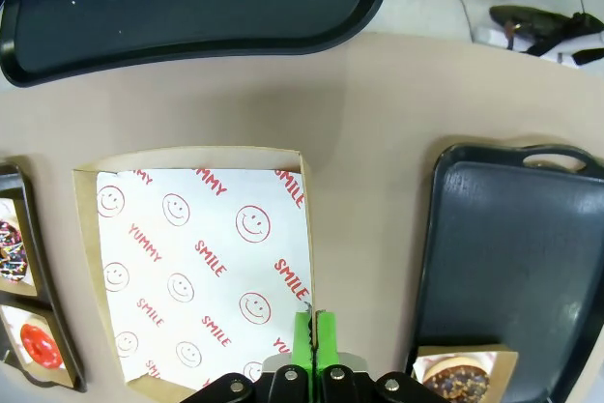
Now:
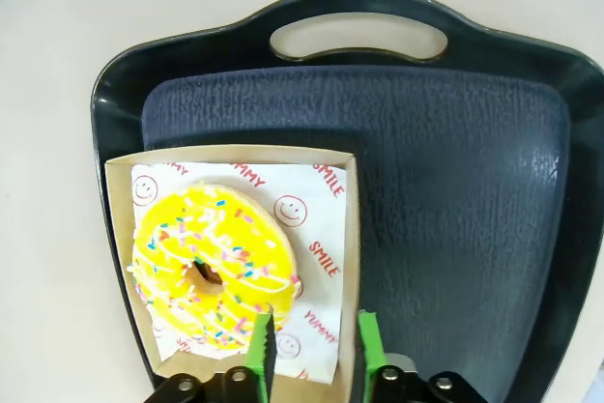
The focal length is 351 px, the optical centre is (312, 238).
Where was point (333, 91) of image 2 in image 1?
[538, 182]
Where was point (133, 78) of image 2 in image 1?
[453, 159]
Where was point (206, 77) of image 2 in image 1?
[484, 165]
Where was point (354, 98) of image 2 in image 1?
[545, 186]
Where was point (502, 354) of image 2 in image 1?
[578, 311]
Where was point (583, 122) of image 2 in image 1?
out of view
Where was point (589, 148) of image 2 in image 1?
out of view
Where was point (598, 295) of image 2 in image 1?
out of view
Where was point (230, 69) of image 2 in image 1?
[498, 163]
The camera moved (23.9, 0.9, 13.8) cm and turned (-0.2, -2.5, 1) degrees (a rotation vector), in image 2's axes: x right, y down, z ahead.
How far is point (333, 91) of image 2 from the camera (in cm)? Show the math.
Same point in image 1: (538, 182)
Lens distortion: too large to triangulate
Depth by eye ≈ 16.5 cm
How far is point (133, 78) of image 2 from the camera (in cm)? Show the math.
Same point in image 1: (453, 159)
Lens distortion: too large to triangulate
Depth by eye ≈ 15.9 cm
